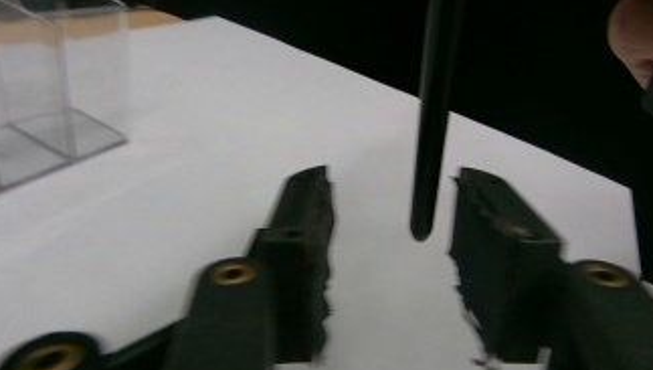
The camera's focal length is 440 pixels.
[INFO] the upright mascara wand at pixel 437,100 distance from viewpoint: 8.4cm
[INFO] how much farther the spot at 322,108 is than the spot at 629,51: 27.4cm
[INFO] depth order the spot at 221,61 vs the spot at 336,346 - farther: the spot at 221,61
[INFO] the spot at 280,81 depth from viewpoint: 43.4cm
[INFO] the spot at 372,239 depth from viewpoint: 26.3cm
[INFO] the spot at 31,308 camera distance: 18.2cm
